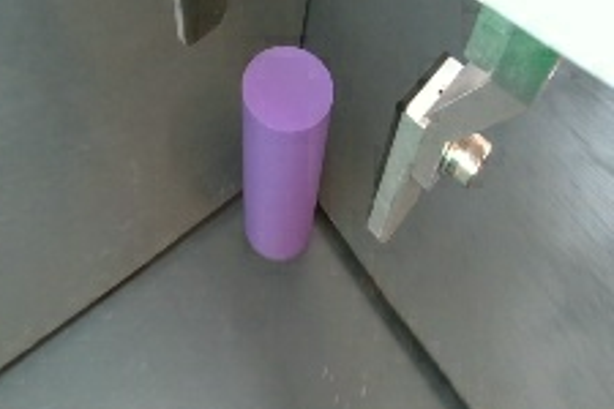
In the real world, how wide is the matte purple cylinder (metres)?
0.045 m.
